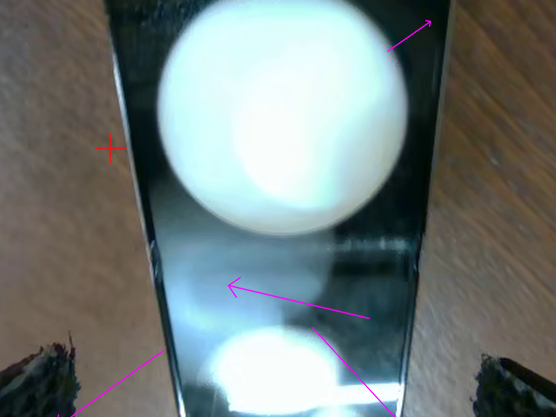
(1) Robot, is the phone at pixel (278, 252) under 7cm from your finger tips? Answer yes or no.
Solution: Yes
